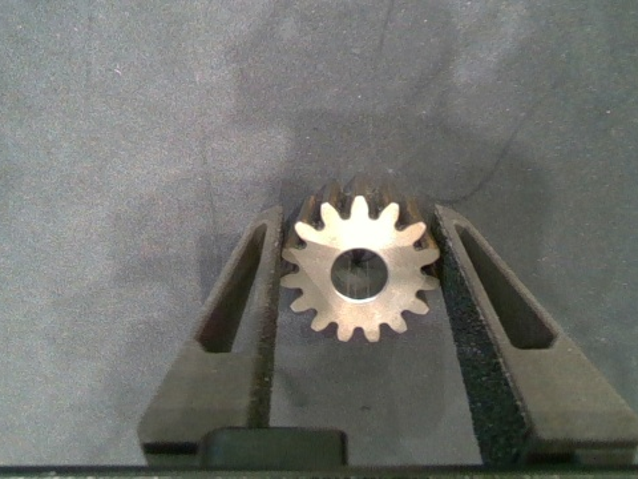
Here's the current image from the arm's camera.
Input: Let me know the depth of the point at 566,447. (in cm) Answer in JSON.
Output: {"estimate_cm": 6.2}
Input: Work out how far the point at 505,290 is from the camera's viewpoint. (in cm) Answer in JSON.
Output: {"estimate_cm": 9.1}
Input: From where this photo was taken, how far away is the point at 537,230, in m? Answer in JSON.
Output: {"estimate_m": 0.127}
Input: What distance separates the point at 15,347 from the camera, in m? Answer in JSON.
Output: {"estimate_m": 0.160}
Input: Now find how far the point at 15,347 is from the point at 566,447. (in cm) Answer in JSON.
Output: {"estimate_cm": 18.0}
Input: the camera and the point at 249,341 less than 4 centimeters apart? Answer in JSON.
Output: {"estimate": false}
